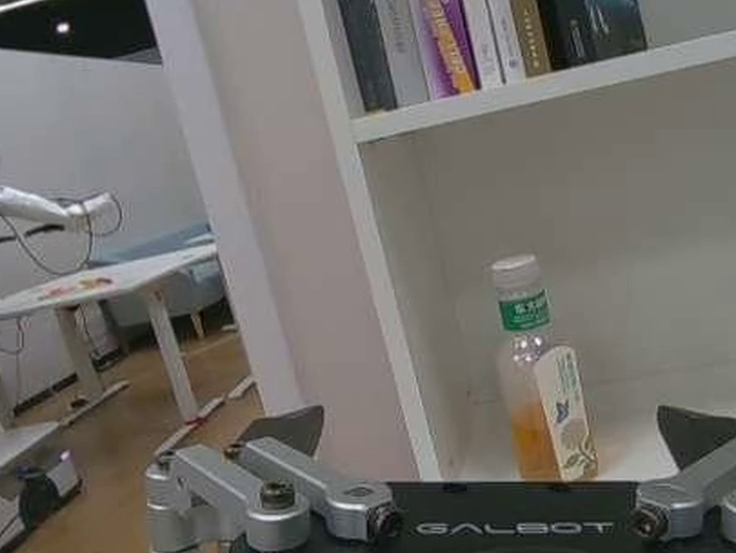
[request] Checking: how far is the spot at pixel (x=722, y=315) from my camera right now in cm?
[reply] approx. 73 centimeters
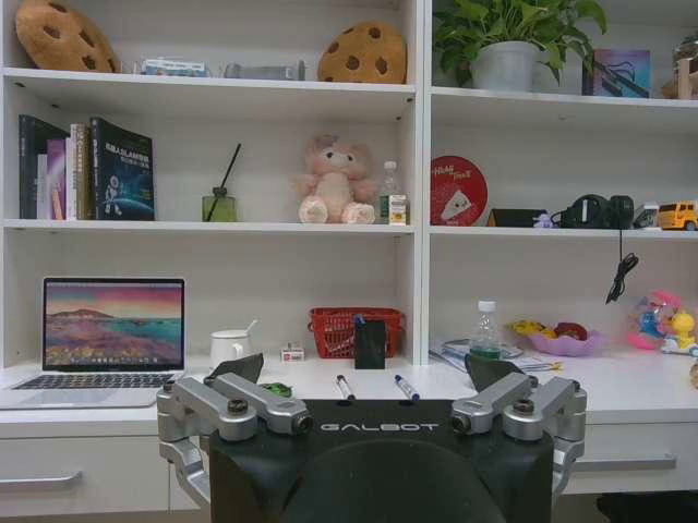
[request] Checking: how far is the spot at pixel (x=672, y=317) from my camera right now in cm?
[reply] approx. 120 centimeters
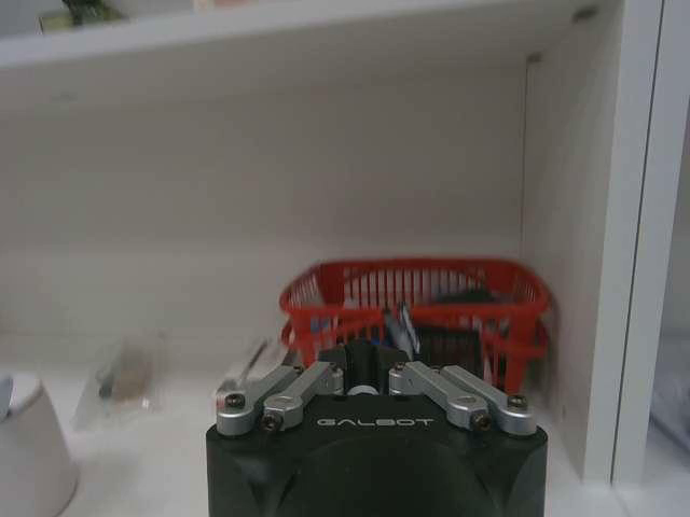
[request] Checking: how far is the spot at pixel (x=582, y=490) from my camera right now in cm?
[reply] approx. 29 centimeters
